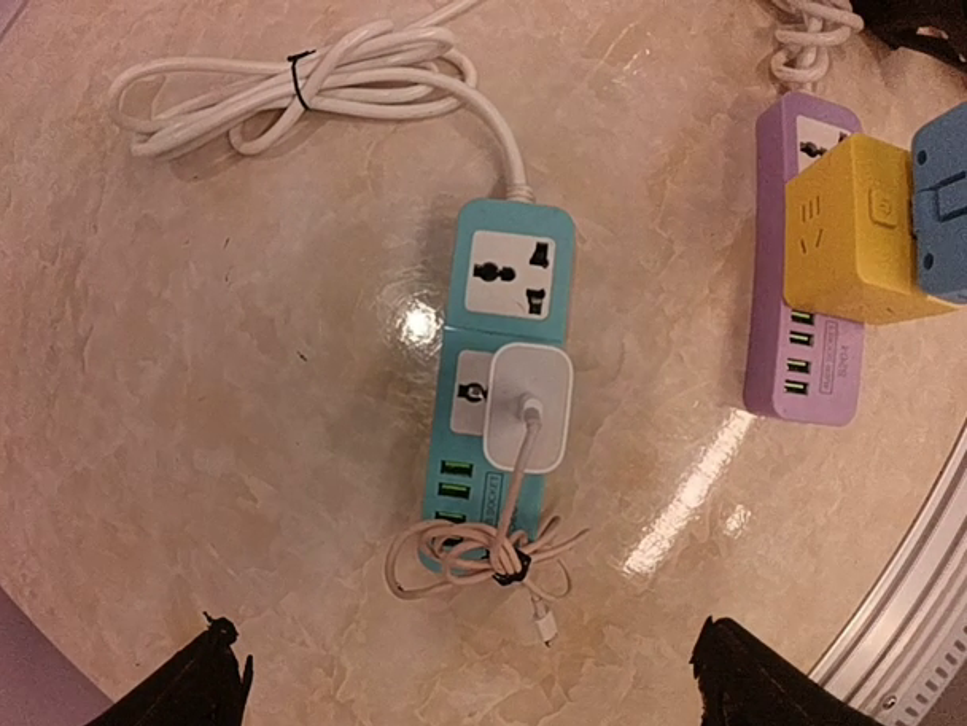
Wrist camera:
Of the two objects the yellow cube at (851, 263) and the white adapter at (533, 374), the farther one from the fingertips is the yellow cube.
The white adapter at (533, 374) is offset from the pinkish adapter at (802, 378), in the camera's directions, by 5.0 inches left, 0.0 inches up and 1.3 inches back.
